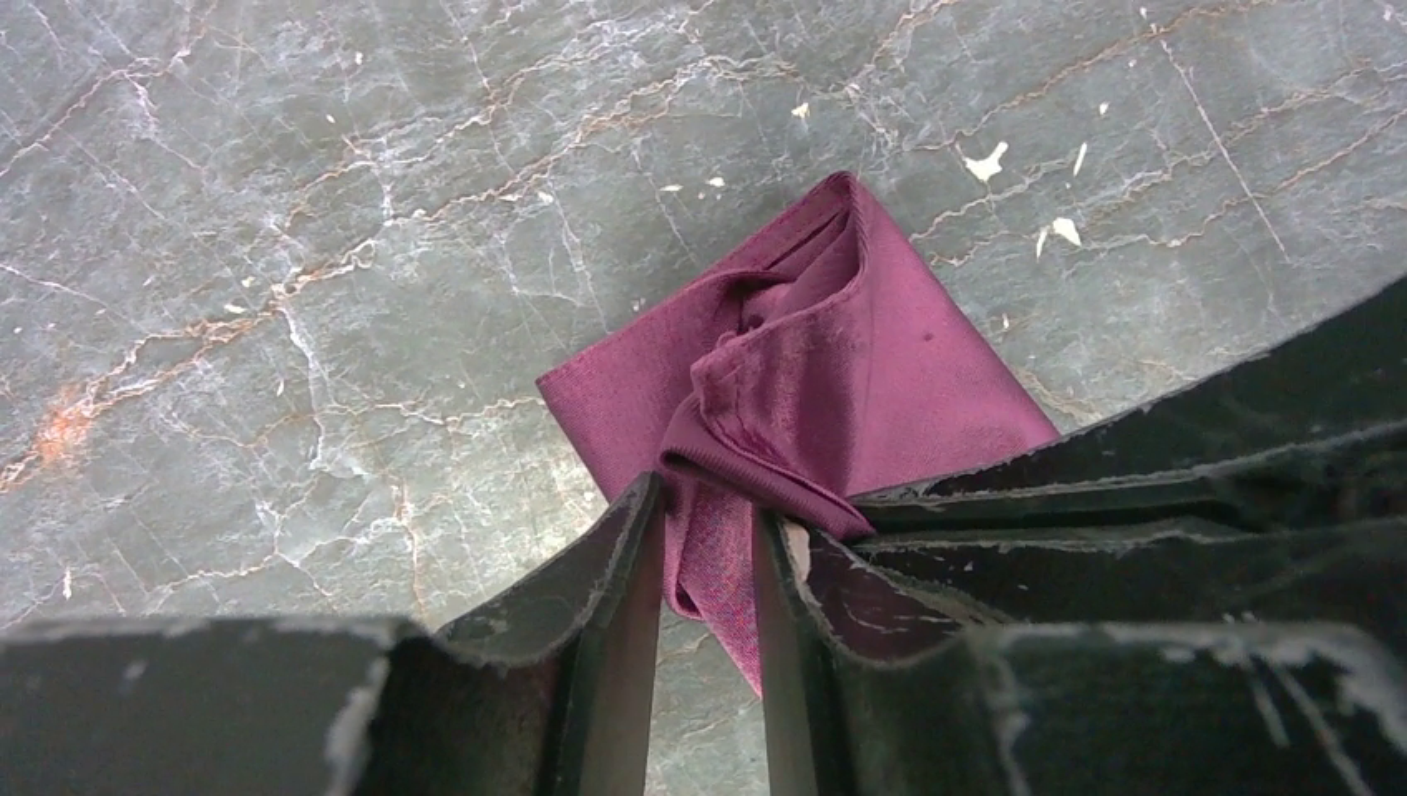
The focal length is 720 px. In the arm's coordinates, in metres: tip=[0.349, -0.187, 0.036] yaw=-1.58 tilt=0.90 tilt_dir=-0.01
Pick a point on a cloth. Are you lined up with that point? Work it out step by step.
Cloth: at (808, 385)
Going straight down, the gripper lands at: (705, 490)
Error right in the picture ≈ 0.018 m
Error up in the picture ≈ 0.021 m
Picture right, in the arm's axes = (cos(yaw), sin(yaw)) = (cos(-1.58), sin(-1.58)) = (-0.009, -1.000)
Picture up, in the arm's axes = (-sin(yaw), cos(yaw)) = (1.000, -0.009)
Move = error right × picture right + error up × picture up = 0.018 × (-0.009, -1.000) + 0.021 × (1.000, -0.009) = (0.021, -0.018) m
Goal = tip + move = (0.349, -0.187) + (0.021, -0.018) = (0.370, -0.205) m
Length of the move = √(0.021² + (-0.018)²) = 0.028 m
Lined up (within 0.02 m)? 0.028 ≥ 0.02, so no
